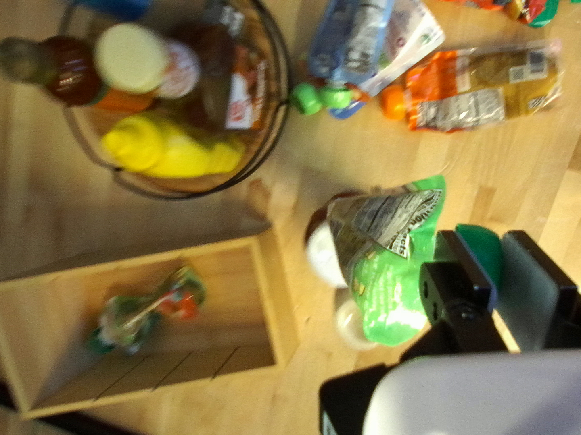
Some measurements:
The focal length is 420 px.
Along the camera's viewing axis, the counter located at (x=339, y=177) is 454 mm out.
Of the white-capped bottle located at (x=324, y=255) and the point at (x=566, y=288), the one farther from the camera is the white-capped bottle located at (x=324, y=255).
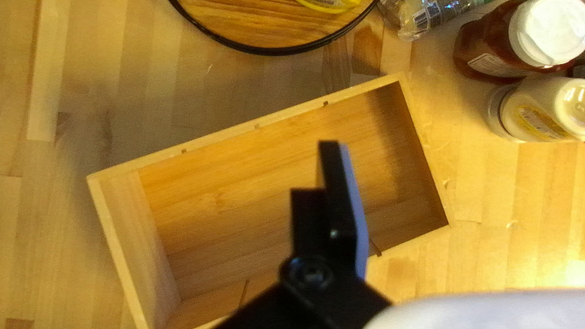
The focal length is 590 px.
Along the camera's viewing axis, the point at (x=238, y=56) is 568 mm out.
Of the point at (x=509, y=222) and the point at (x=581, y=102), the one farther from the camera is the point at (x=509, y=222).
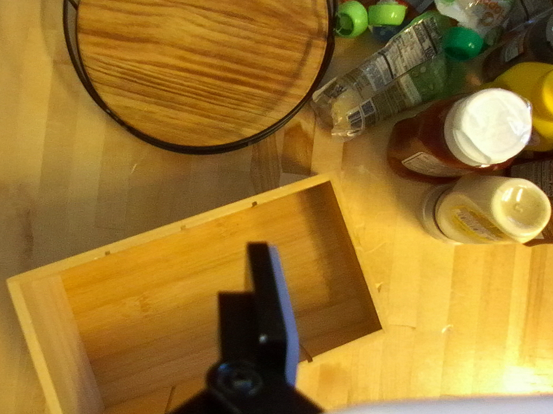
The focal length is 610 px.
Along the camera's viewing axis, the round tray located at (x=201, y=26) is 552 mm out.
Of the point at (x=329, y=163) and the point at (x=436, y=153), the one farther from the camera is the point at (x=329, y=163).
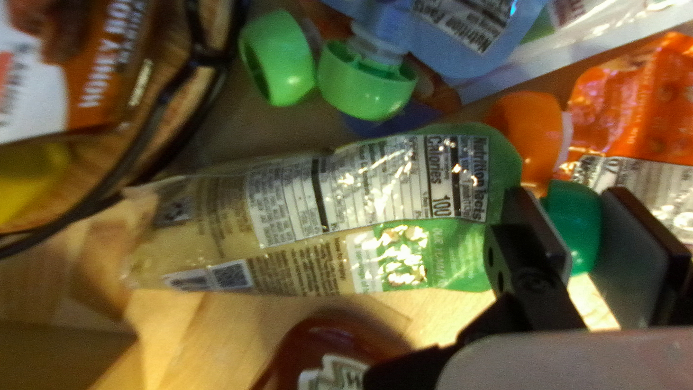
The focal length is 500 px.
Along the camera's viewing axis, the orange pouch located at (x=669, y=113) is 164 mm out.
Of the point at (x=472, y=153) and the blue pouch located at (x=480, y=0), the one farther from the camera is the point at (x=472, y=153).
